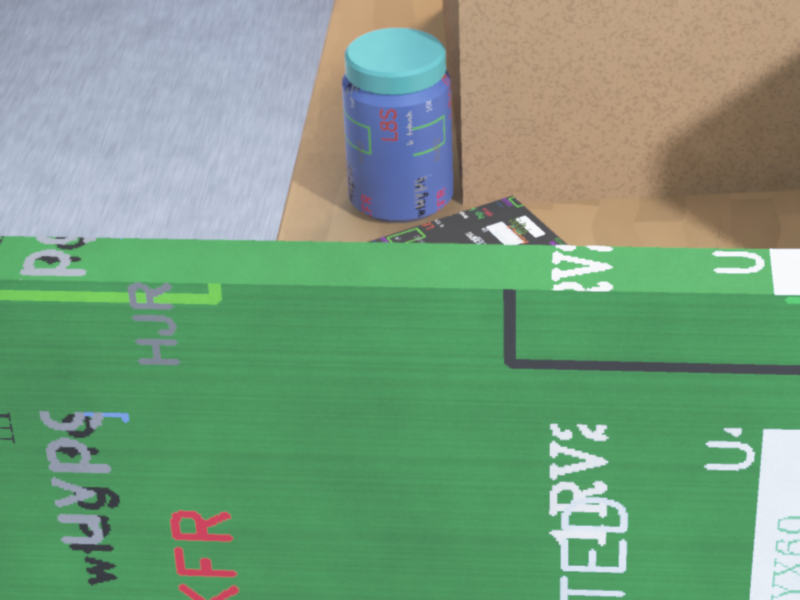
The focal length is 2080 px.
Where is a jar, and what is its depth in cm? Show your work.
Location: (397, 125)
Edges: (395, 28), (399, 222)
Size in the image = √((399 - 395)² + (222 - 28)²) = 194 px
True size ≈ 11.4 cm
Depth = focal length × true size / size in the image = 2080 × 11.4 / 194 = 122.2 cm
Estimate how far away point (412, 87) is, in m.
1.181
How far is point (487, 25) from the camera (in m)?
1.181
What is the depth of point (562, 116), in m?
1.216
